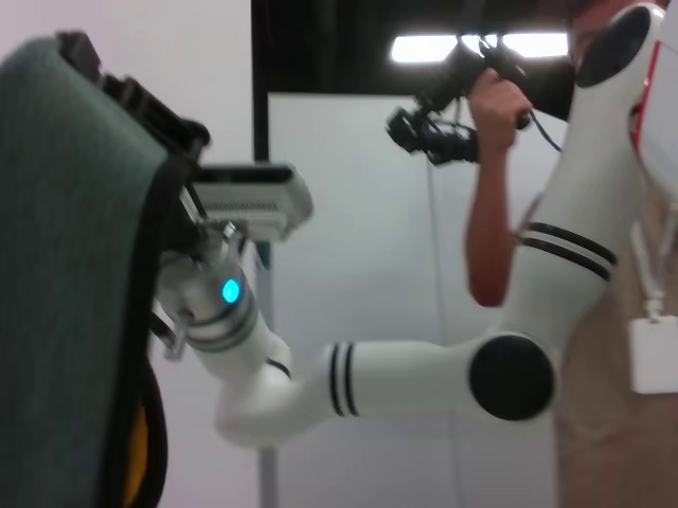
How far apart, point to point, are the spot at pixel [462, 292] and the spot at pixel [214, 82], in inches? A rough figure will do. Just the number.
31
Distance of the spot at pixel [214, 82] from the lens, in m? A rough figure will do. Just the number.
1.03
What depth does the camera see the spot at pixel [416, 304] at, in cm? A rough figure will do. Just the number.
151
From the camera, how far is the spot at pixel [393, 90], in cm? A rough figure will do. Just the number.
357
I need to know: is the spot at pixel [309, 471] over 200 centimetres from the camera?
No
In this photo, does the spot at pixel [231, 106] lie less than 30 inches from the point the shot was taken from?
No
